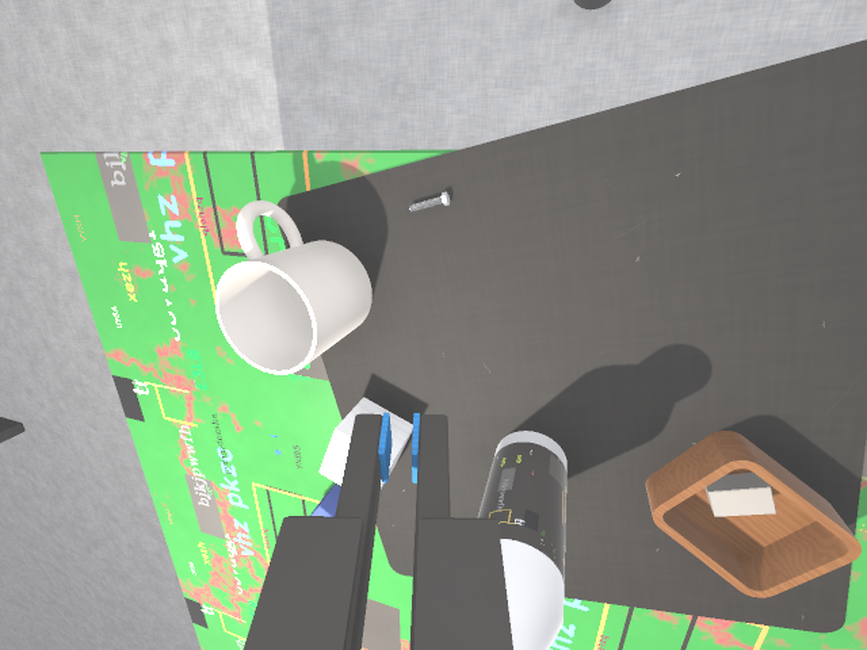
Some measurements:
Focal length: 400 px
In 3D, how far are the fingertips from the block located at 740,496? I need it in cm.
27.3
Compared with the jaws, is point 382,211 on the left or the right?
left
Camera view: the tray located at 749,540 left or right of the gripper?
right
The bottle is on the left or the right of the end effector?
right
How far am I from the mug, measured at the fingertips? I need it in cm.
23.9
